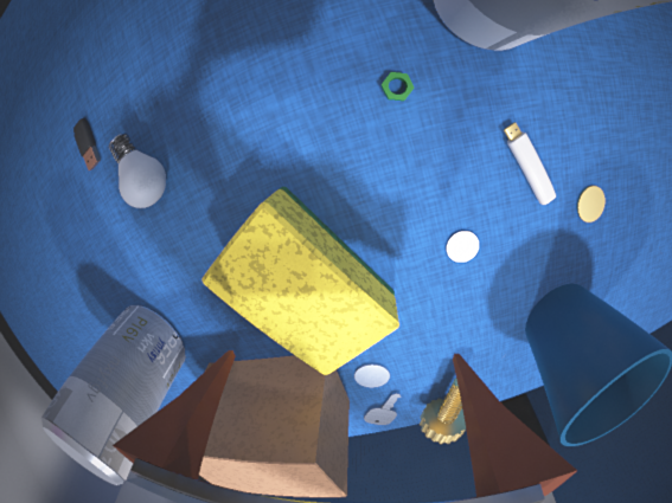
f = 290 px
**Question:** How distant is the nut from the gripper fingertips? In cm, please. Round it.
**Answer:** 13

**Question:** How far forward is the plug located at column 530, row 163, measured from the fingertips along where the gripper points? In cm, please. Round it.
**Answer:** 5

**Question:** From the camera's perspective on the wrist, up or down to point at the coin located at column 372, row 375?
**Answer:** down

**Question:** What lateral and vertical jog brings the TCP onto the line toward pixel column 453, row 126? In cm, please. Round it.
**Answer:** right: 5, up: 9

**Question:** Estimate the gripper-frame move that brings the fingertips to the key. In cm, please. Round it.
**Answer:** right: 2, down: 12, forward: 5

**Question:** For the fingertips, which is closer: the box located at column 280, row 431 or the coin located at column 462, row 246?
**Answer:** box

